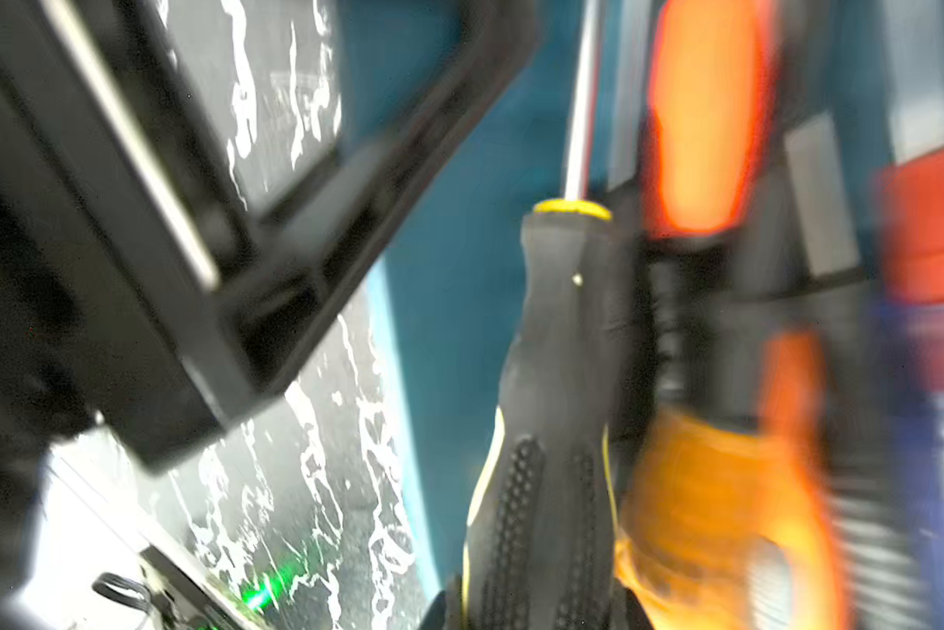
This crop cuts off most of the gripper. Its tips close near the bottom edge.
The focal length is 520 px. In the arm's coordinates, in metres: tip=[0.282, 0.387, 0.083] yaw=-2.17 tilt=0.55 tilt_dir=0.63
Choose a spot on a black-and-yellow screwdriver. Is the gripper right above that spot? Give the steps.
Black-and-yellow screwdriver: at (525, 579)
Where the gripper would land: (542, 614)
Gap right in the picture ≈ 0.002 m
Gap up in the picture ≈ 0.013 m
Picture right, in the arm's axes = (cos(yaw), sin(yaw)) = (cos(-2.17), sin(-2.17)) = (-0.564, -0.826)
Picture up, in the arm's axes = (-sin(yaw), cos(yaw)) = (0.826, -0.564)
Move = gap right × picture right + gap up × picture up = 0.002 × (-0.564, -0.826) + 0.013 × (0.826, -0.564) = (0.010, -0.009) m
Target = tip + move = (0.282, 0.387) + (0.010, -0.009) = (0.292, 0.378) m
Length of the move = √(0.010² + (-0.009)²) = 0.013 m
Lined up (within 0.02 m)? 0.013 < 0.02, so yes
